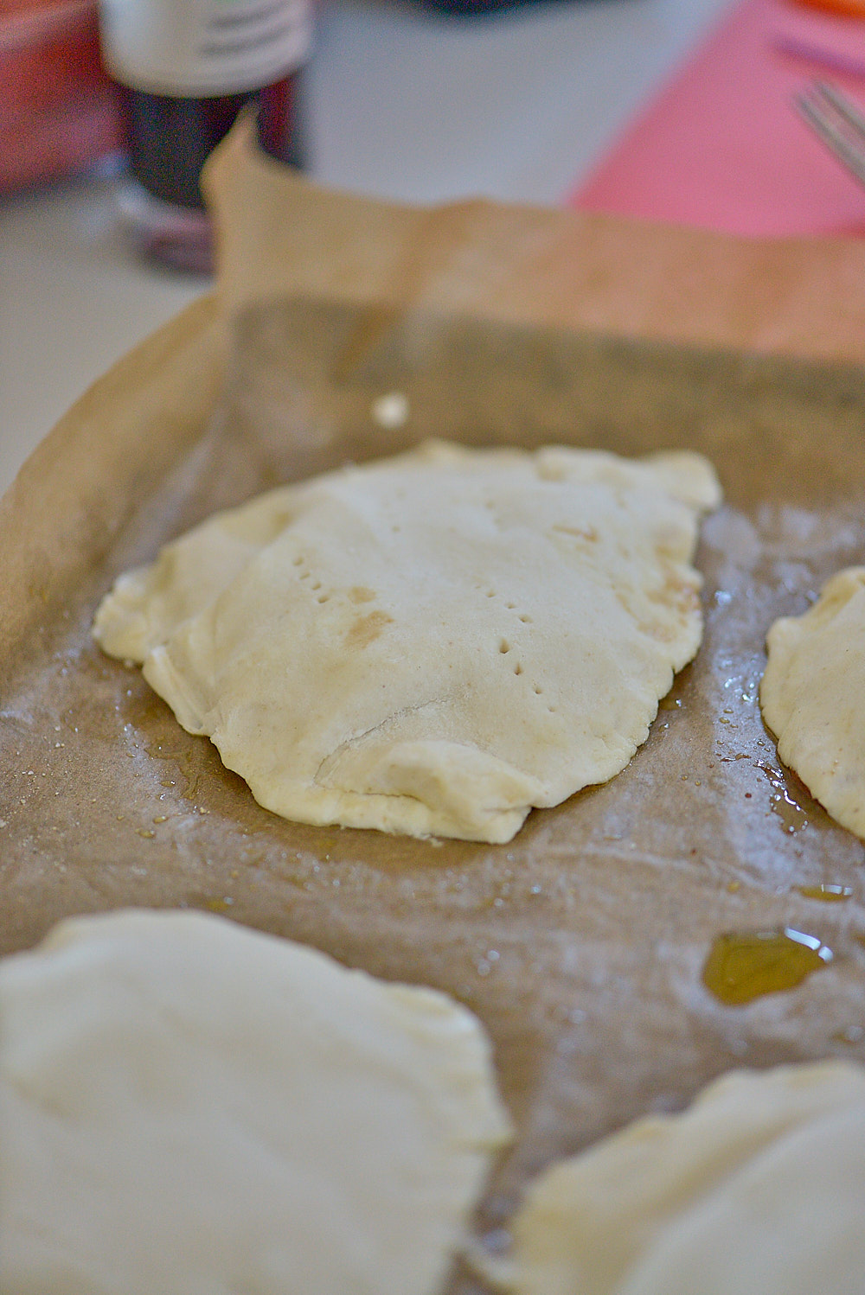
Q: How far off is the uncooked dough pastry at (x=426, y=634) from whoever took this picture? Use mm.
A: 433
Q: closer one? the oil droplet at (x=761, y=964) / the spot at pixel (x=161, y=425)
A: oil droplet at (x=761, y=964)
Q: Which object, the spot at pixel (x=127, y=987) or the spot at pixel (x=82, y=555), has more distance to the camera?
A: spot at pixel (x=82, y=555)
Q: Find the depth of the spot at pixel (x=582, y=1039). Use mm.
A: 369
